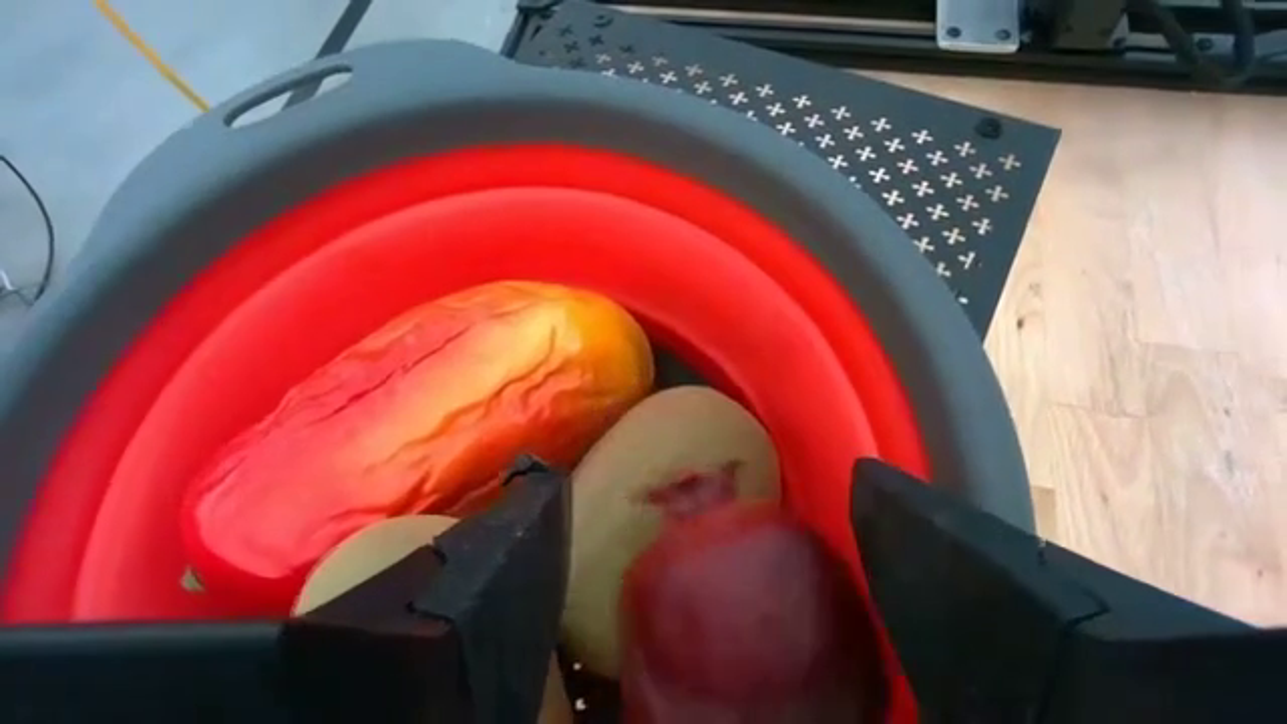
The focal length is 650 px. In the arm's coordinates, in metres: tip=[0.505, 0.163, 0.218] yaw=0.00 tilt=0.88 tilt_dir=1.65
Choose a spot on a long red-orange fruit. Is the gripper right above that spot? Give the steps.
Long red-orange fruit: pixel (421, 435)
Going straight down, the gripper lands at: (711, 525)
Offset right in the image ≈ -0.062 m
Offset up in the image ≈ 0.021 m
Image right, in the arm's axes = (cos(yaw), sin(yaw)) = (cos(0.00), sin(0.00)) = (1.000, 0.000)
Image up, in the arm's axes = (-sin(yaw), cos(yaw)) = (0.000, 1.000)
Move = offset right × image right + offset up × image up = -0.062 × (1.000, 0.000) + 0.021 × (0.000, 1.000) = (-0.062, 0.021) m
New position = tip + move = (0.505, 0.163) + (-0.062, 0.021) = (0.443, 0.184) m
Length of the move = √((-0.062)² + 0.021²) = 0.065 m
Lined up (within 0.02 m)? 0.065 ≥ 0.02, so no
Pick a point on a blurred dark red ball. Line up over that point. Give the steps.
Blurred dark red ball: pixel (745, 616)
Going straight down, the gripper lands at: (711, 525)
Offset right in the image ≈ 0.004 m
Offset up in the image ≈ -0.022 m
Image right, in the arm's axes = (cos(yaw), sin(yaw)) = (cos(0.00), sin(0.00)) = (1.000, 0.000)
Image up, in the arm's axes = (-sin(yaw), cos(yaw)) = (0.000, 1.000)
Move = offset right × image right + offset up × image up = 0.004 × (1.000, 0.000) + (-0.022) × (0.000, 1.000) = (0.004, -0.022) m
New position = tip + move = (0.505, 0.163) + (0.004, -0.022) = (0.509, 0.141) m
Length of the move = √(0.004² + (-0.022)²) = 0.022 m
Lined up before moving (within 0.02 m)? 0.022 ≥ 0.02, so no
